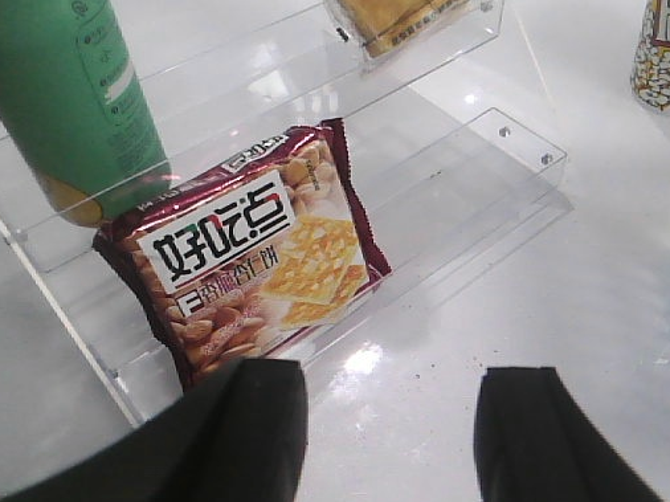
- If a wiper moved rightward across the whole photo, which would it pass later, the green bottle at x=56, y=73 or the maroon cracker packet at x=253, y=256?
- the maroon cracker packet
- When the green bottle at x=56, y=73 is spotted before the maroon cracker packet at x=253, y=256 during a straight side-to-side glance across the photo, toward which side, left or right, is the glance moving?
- right
